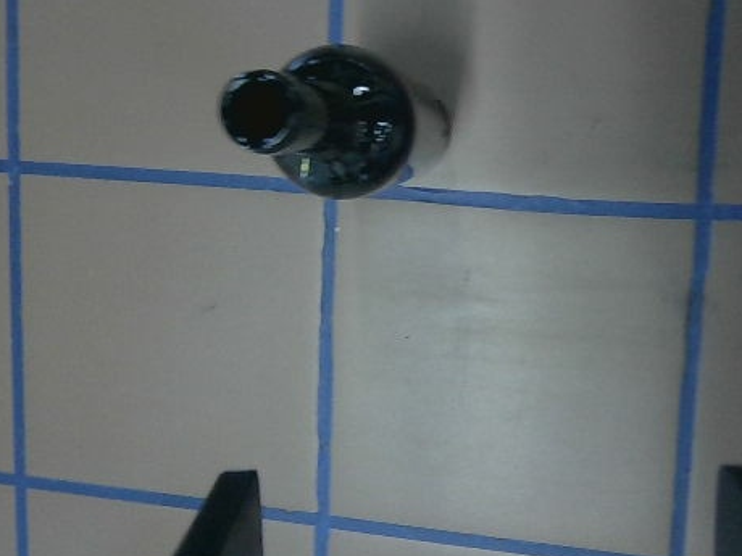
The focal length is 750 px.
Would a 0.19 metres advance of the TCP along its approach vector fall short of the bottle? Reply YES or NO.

NO

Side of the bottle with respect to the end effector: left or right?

left

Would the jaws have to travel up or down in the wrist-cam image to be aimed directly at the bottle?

up

